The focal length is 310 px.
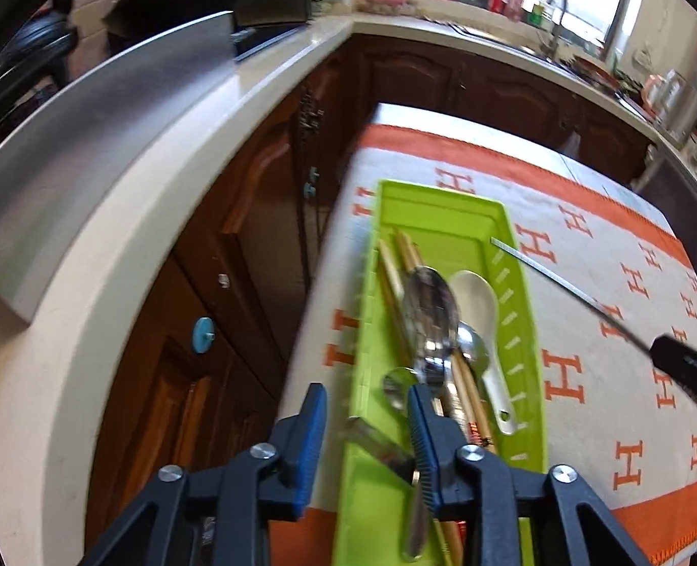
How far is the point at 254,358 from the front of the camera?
0.47 metres

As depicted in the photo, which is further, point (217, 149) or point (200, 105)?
point (200, 105)

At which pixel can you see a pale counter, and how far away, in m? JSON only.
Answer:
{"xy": [111, 254], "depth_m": 0.138}

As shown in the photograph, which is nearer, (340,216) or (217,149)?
(217,149)

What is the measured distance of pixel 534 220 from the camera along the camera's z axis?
12.43 inches

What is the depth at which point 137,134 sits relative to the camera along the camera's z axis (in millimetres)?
185

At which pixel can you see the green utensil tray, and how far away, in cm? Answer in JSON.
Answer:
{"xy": [441, 214], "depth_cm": 27.3}

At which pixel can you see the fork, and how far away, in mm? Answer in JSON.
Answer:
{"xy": [414, 524], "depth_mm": 140}

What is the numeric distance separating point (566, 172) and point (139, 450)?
0.67 meters

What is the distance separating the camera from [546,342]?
8.92 inches

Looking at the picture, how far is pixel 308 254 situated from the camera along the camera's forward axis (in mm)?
782

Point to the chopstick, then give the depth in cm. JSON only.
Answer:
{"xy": [558, 280], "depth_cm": 26.7}

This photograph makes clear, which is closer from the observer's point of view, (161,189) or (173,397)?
(161,189)

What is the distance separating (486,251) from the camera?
0.27 metres

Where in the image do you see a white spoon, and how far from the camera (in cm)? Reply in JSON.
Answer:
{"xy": [482, 305], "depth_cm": 22.1}

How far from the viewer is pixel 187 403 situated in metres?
0.28

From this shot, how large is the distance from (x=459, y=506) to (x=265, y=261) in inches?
17.90

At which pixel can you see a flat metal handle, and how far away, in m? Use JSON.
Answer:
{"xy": [372, 440], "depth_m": 0.138}

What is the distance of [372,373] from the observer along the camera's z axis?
206 millimetres

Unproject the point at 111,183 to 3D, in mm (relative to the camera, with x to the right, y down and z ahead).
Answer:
(-173, -78, 172)

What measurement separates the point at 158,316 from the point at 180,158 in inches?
4.72

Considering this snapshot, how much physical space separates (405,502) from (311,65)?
552 millimetres

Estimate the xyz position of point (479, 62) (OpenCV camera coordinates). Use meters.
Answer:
(0.357, -0.642, 0.665)
